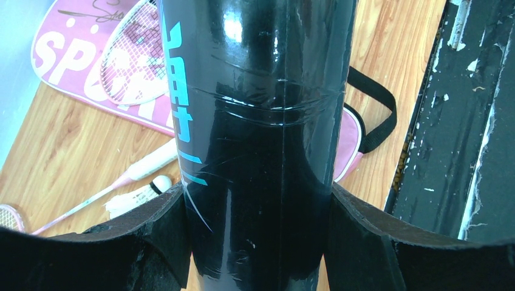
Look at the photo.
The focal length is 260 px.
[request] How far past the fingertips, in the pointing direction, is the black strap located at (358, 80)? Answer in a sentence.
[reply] Counting only the direction the gripper points, the black strap located at (358, 80) is ahead of the jaw tips by 18.5 cm.
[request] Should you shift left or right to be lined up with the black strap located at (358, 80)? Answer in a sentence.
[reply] Measured against the claw, the black strap located at (358, 80) lies right.
